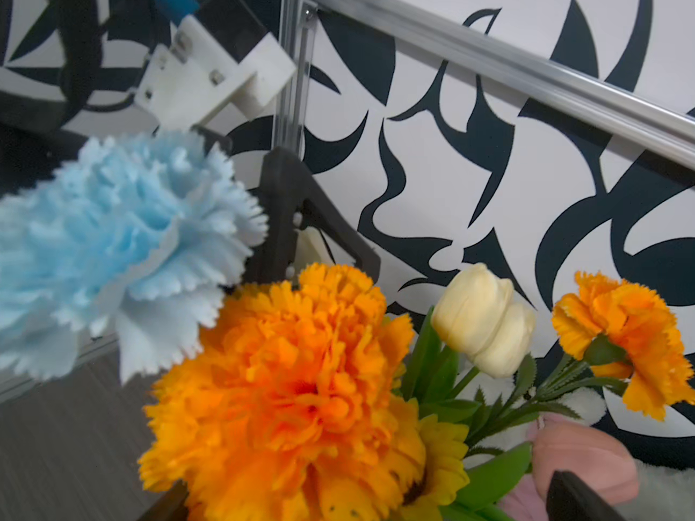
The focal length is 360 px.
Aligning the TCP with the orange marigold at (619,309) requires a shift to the right.
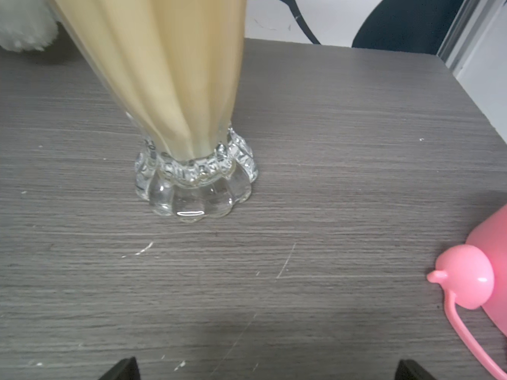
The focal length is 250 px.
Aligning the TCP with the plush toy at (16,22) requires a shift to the left.
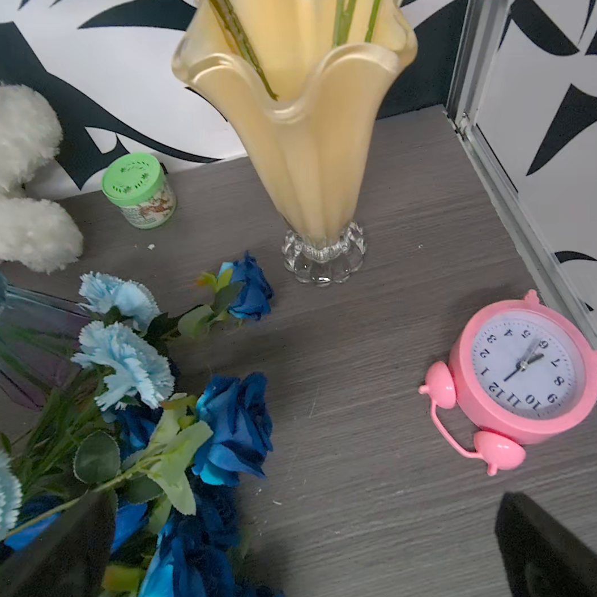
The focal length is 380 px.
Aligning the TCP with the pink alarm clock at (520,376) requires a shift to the right.
